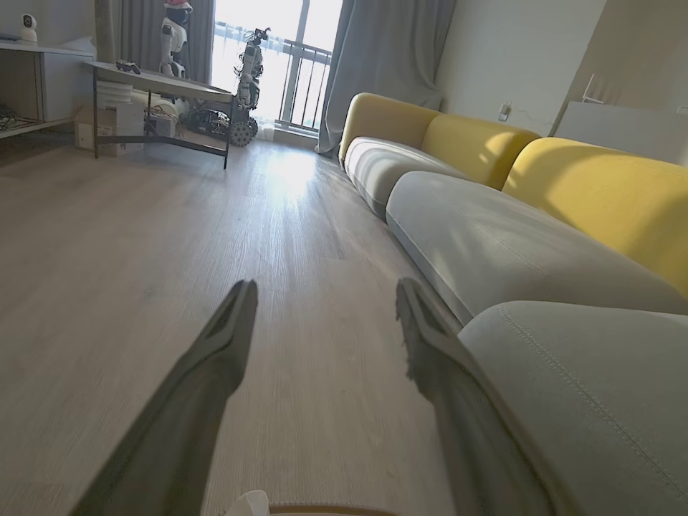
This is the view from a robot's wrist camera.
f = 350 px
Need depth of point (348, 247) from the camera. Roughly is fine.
From the viewpoint of this photo, point (348, 247) is 154 cm away.
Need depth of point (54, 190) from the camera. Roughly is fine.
From the viewpoint of this photo, point (54, 190) is 134 cm away.
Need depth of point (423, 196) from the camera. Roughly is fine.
From the viewpoint of this photo, point (423, 196) is 146 cm away.
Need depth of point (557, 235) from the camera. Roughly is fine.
From the viewpoint of this photo, point (557, 235) is 110 cm away.
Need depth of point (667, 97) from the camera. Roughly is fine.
From the viewpoint of this photo, point (667, 97) is 167 cm away.
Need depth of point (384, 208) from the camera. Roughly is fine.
From the viewpoint of this photo, point (384, 208) is 191 cm away.
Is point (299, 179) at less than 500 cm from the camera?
Yes
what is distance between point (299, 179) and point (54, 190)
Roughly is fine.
The real-world distance between point (299, 179) and point (54, 190) is approximately 137 cm.
